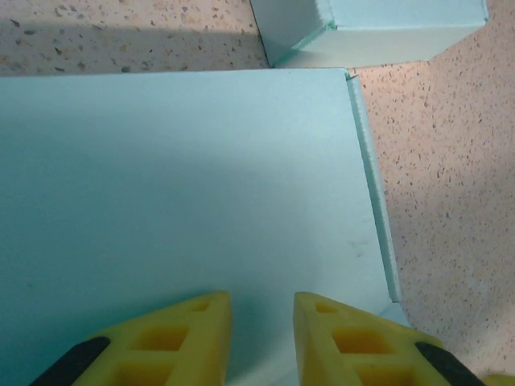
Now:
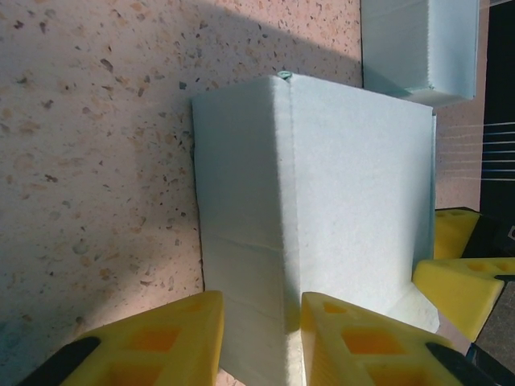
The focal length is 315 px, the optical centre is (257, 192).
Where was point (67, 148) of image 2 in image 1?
out of view
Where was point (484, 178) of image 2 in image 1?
out of view
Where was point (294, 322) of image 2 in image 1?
moved
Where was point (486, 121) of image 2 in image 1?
out of view
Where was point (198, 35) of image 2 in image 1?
out of view
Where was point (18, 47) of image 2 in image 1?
out of view
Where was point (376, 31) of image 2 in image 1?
out of view
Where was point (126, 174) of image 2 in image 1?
out of view
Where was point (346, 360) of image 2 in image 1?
on the gripper
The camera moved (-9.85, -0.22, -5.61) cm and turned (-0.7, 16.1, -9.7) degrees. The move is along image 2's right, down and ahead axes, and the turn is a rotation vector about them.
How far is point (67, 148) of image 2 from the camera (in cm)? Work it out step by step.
Match in image 1: out of view, so can't triangulate
Depth by eye ≈ 8.4 cm
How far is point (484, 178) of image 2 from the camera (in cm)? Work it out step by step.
Match in image 1: out of view, so can't triangulate
Depth by eye ≈ 63.6 cm
